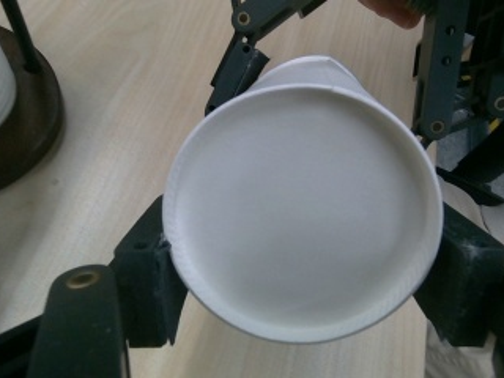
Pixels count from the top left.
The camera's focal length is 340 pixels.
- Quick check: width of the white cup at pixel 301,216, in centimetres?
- 5.6cm
